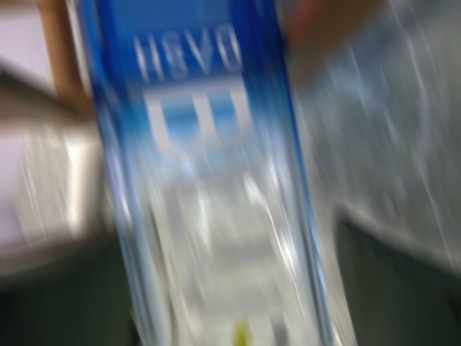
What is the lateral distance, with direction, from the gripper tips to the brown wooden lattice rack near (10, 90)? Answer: Left 2.7 inches
